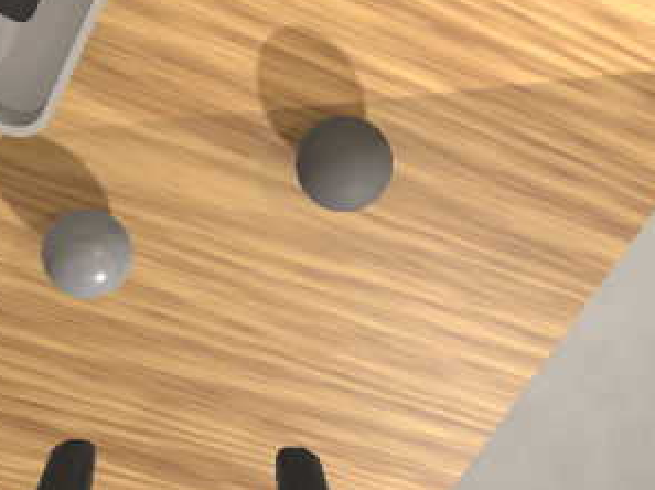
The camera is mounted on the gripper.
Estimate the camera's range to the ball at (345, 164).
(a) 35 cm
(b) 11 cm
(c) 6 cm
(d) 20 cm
a
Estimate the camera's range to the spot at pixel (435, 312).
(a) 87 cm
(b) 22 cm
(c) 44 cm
c
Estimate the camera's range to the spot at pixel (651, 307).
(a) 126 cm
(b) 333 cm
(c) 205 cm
a
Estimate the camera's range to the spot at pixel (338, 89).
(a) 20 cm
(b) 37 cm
b
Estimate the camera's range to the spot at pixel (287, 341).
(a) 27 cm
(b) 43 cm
b
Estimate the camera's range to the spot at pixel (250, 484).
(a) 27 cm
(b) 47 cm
b
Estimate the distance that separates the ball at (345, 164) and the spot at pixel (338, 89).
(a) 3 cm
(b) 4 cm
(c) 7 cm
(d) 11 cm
b
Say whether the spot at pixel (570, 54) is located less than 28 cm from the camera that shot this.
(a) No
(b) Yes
a
